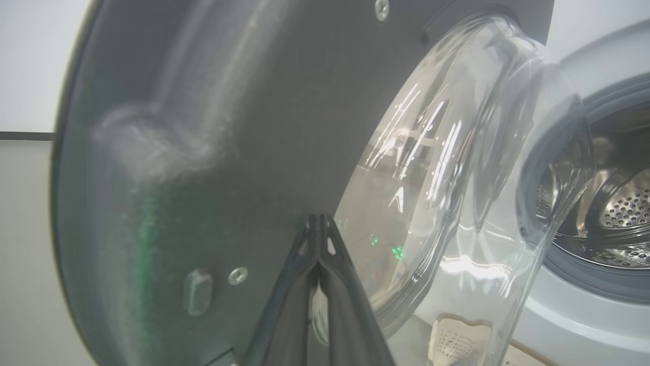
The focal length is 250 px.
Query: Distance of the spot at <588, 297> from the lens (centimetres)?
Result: 36.9 cm
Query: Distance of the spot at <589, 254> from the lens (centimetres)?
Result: 35.8 cm
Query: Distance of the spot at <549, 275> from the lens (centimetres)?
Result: 39.5 cm
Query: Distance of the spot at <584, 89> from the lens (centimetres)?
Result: 29.8 cm
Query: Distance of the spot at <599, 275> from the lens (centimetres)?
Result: 35.5 cm
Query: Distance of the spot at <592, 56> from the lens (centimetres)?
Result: 28.2 cm
